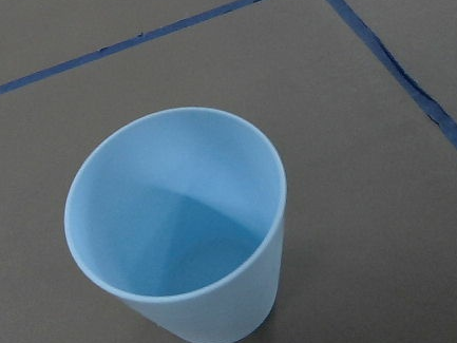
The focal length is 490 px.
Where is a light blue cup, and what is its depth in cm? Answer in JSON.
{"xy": [175, 206], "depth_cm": 21.5}
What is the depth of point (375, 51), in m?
0.306
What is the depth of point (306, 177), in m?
0.260
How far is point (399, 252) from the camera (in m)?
0.226
